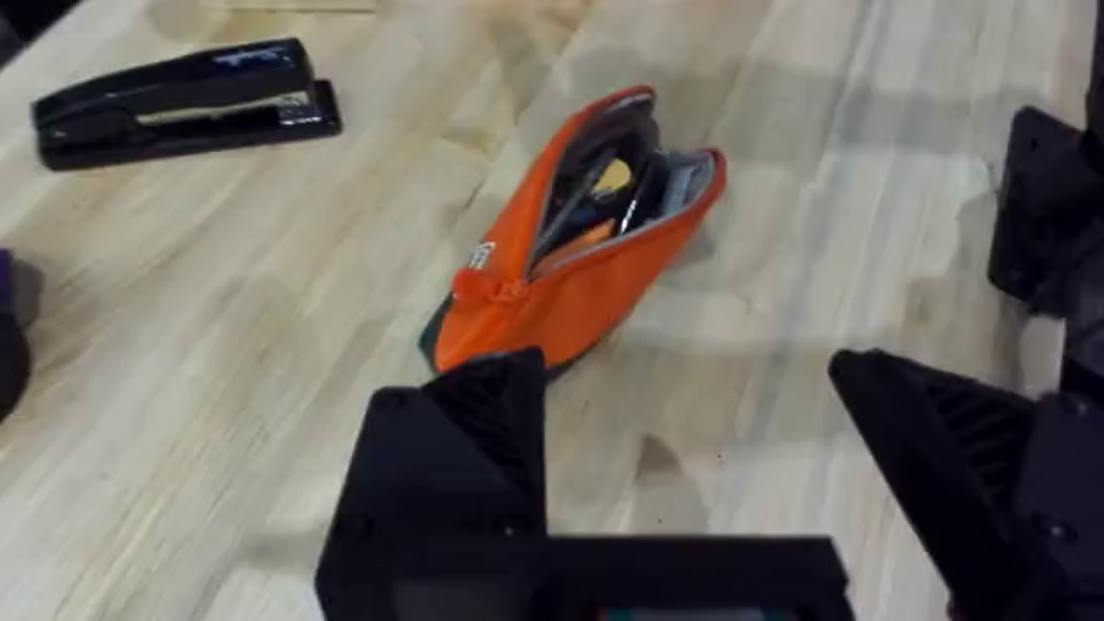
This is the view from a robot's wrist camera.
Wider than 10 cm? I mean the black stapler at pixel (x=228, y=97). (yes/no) no
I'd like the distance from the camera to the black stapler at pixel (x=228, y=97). It's about 39.3 cm away.
